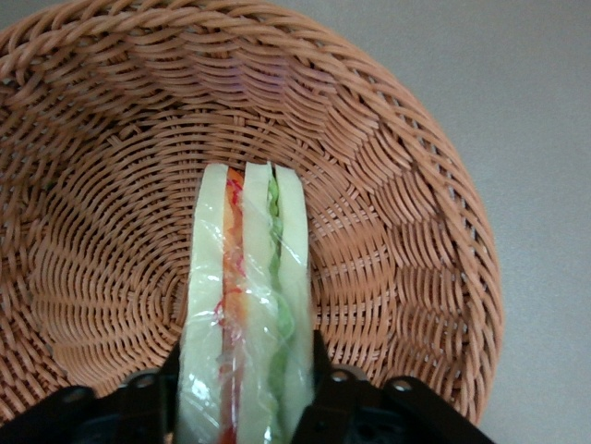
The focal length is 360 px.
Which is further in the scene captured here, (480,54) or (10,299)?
(10,299)

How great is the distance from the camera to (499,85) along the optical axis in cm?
18.3

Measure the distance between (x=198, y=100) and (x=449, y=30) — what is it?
0.133 meters

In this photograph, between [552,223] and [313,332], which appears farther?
[552,223]

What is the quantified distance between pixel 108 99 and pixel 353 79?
12.3 centimetres

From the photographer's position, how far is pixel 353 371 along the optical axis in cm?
11.9

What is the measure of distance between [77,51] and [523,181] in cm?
22.5

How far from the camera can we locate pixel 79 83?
16.7 cm

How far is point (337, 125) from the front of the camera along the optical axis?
6.56 inches

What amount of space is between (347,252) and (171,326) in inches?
4.42

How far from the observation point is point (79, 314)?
21.4 cm

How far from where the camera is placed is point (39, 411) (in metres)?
0.099

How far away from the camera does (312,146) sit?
18.6 cm

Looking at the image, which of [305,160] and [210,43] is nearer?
[210,43]

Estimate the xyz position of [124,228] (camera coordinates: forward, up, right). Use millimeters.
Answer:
(204, -1, -99)

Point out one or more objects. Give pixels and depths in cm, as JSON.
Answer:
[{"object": "basket", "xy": [389, 241], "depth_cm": 18.9}, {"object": "sandwich", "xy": [245, 305], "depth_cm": 12.9}]

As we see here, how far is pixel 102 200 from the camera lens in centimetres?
20.2

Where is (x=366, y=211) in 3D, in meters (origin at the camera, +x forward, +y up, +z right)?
(0.188, 0.008, 0.036)
